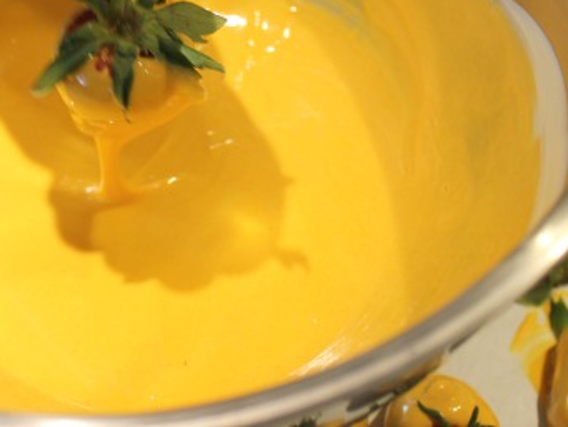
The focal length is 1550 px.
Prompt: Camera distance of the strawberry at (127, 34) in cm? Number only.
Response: 41.3

